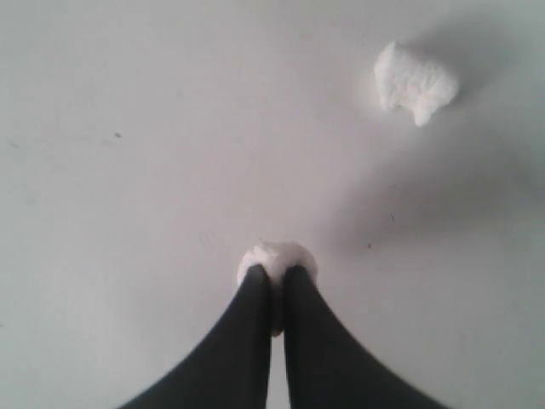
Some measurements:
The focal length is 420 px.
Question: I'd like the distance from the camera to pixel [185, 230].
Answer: 15.5 centimeters

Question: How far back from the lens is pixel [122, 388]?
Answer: 15.1 centimeters

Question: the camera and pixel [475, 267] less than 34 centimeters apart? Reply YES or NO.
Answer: YES

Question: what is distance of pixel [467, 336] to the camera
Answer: 15.1 centimeters

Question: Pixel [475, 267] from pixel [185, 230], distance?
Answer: 10.6 centimeters

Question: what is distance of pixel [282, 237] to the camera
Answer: 15.3 centimeters

